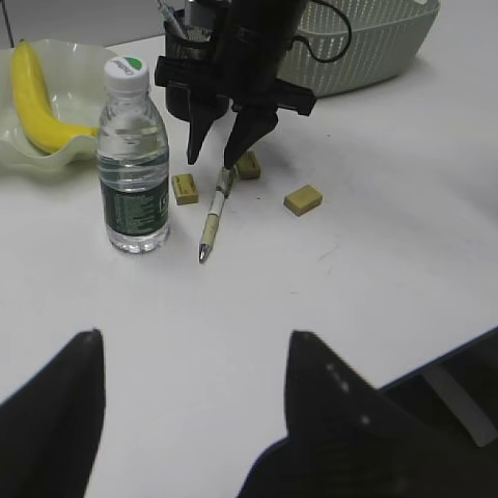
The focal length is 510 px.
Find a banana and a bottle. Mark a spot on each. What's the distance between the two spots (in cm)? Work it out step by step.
Banana: pixel (50, 134), depth ≈ 52.2 cm
Bottle: pixel (133, 144), depth ≈ 36.8 cm
Difference across the image ≈ 10.6 cm
Depth difference = 52.2 - 36.8 = 15.4 cm
Straight-line distance = √(difference across the image² + depth difference²) = √(10.6² + 15.4²) = 18.7 cm
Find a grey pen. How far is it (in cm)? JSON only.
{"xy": [225, 181], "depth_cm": 51.7}
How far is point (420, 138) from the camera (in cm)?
58.0
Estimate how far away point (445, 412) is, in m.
1.07
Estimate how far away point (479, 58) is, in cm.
70.8
